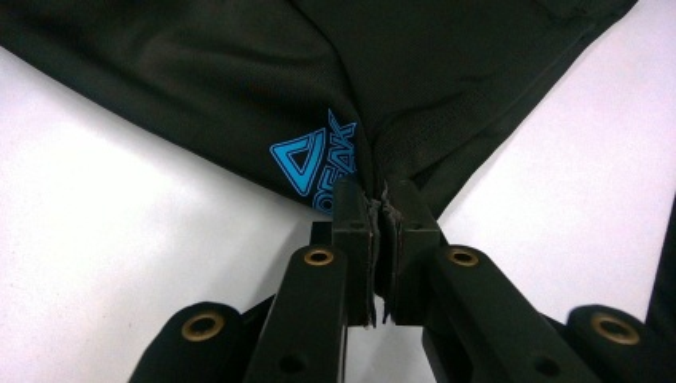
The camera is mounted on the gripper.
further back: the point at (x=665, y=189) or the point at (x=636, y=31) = The point at (x=636, y=31).
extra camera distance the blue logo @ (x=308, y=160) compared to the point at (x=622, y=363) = 6 cm.
